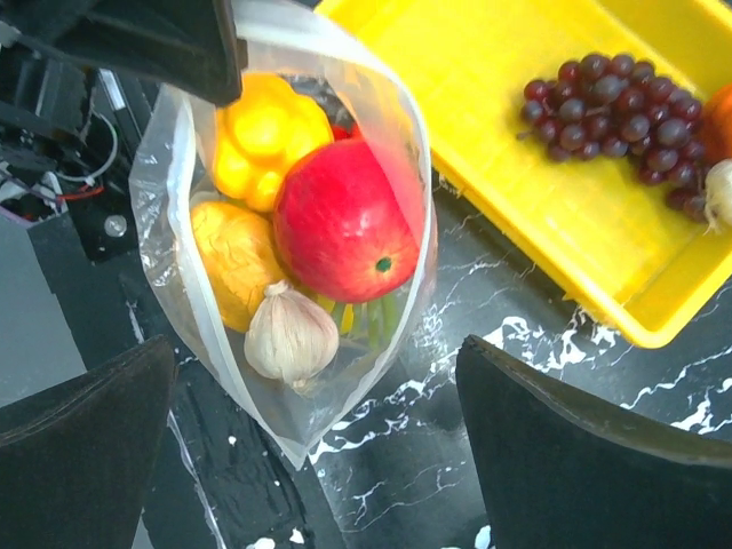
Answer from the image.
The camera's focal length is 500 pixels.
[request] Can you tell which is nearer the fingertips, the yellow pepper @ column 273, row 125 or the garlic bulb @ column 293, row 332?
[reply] the garlic bulb
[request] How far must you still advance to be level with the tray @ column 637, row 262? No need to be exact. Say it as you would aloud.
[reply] eight inches
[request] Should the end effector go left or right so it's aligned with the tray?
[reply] right
